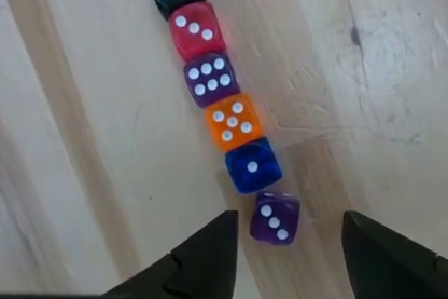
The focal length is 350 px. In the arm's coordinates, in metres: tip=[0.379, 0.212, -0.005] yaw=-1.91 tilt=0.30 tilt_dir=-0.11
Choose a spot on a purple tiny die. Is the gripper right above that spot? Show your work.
Purple tiny die: pixel (275, 217)
Where the gripper would land: (293, 223)
Offset right in the image: about -0.005 m
Offset up in the image: about 0.002 m
Image right, in the arm's axes = (cos(yaw), sin(yaw)) = (cos(-1.91), sin(-1.91)) = (-0.333, -0.943)
Image up, in the arm's axes = (-sin(yaw), cos(yaw)) = (0.943, -0.333)
Move = offset right * image right + offset up * image up = -0.005 * (-0.333, -0.943) + 0.002 * (0.943, -0.333) = (0.004, 0.004) m
New position = tip + move = (0.379, 0.212) + (0.004, 0.004) = (0.383, 0.216) m
Length of the move = sqrt(0.004^2 + 0.004^2) = 0.006 m
Lined up (within 0.02 m)? 0.006 < 0.02, so yes
